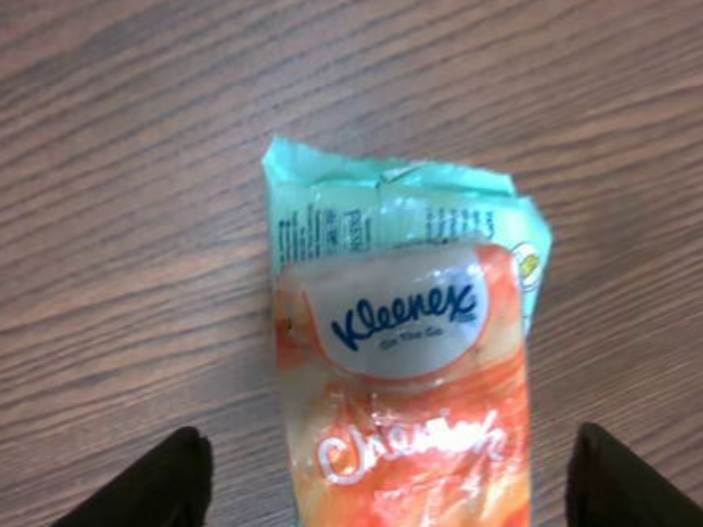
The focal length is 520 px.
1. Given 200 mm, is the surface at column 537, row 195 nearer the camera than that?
Nope
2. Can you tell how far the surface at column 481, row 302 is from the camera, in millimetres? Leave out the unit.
118
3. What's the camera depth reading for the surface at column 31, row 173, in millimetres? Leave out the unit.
231
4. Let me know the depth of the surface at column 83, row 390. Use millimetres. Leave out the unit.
237
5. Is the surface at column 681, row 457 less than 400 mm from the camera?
Yep
